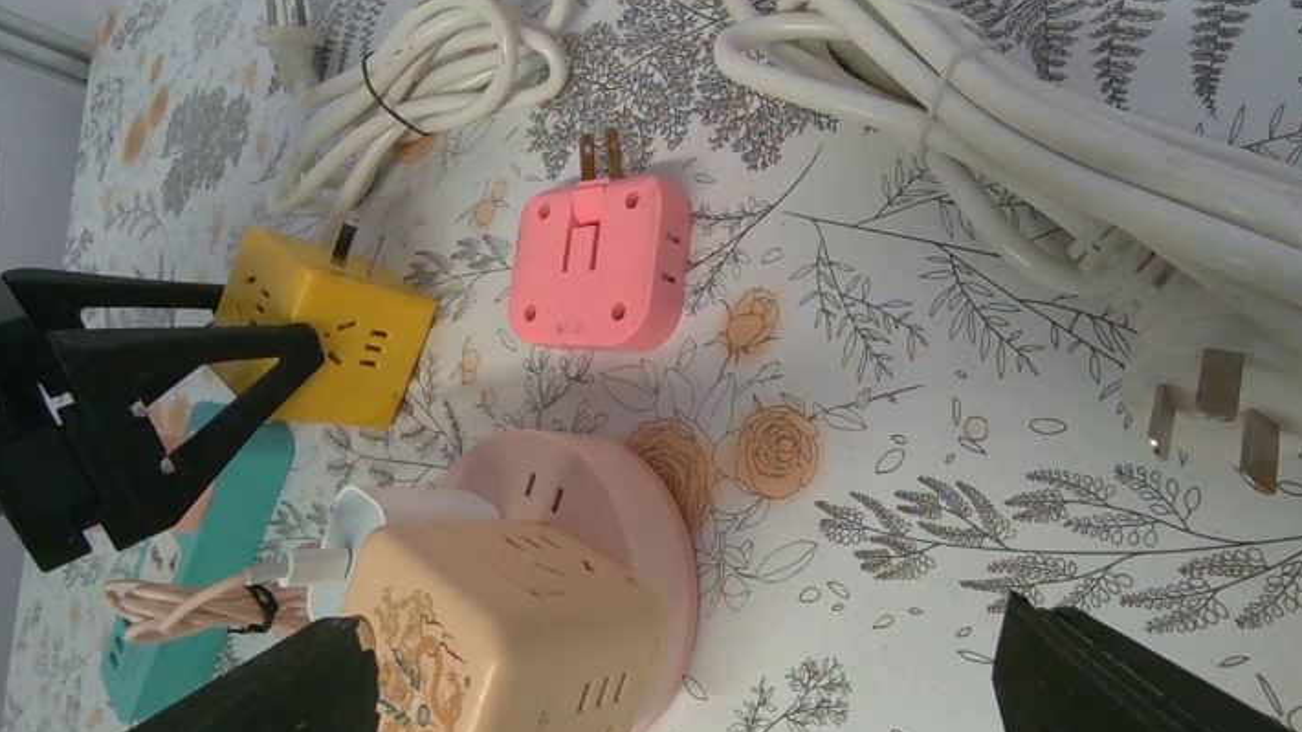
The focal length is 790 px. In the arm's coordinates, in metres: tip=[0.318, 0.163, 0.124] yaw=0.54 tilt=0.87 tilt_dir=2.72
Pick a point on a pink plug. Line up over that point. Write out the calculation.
Pink plug: pixel (604, 243)
Where the gripper would land: (981, 615)
Offset right in the image ≈ -0.103 m
Offset up in the image ≈ 0.113 m
Image right, in the arm's axes = (cos(yaw), sin(yaw)) = (cos(0.54), sin(0.54)) = (0.858, 0.514)
Image up, in the arm's axes = (-sin(yaw), cos(yaw)) = (-0.514, 0.858)
Move = offset right * image right + offset up * image up = -0.103 * (0.858, 0.514) + 0.113 * (-0.514, 0.858) = (-0.146, 0.044) m
Goal = tip + move = (0.318, 0.163) + (-0.146, 0.044) = (0.172, 0.207) m
Distance to move = sqrt((-0.146)^2 + 0.044^2) = 0.152 m
Lined up already (within 0.02 m)? 0.152 >= 0.02, so no
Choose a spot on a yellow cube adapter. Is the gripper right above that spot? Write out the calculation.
Yellow cube adapter: pixel (296, 285)
Where the gripper would land: (981, 615)
Offset right in the image ≈ -0.214 m
Offset up in the image ≈ 0.111 m
Image right, in the arm's axes = (cos(yaw), sin(yaw)) = (cos(0.54), sin(0.54)) = (0.858, 0.514)
Image up, in the arm's axes = (-sin(yaw), cos(yaw)) = (-0.514, 0.858)
Move = offset right * image right + offset up * image up = -0.214 * (0.858, 0.514) + 0.111 * (-0.514, 0.858) = (-0.241, -0.015) m
Goal = tip + move = (0.318, 0.163) + (-0.241, -0.015) = (0.077, 0.148) m
Distance to move = sqrt((-0.241)^2 + (-0.015)^2) = 0.241 m
Lined up (within 0.02 m)? 0.241 >= 0.02, so no
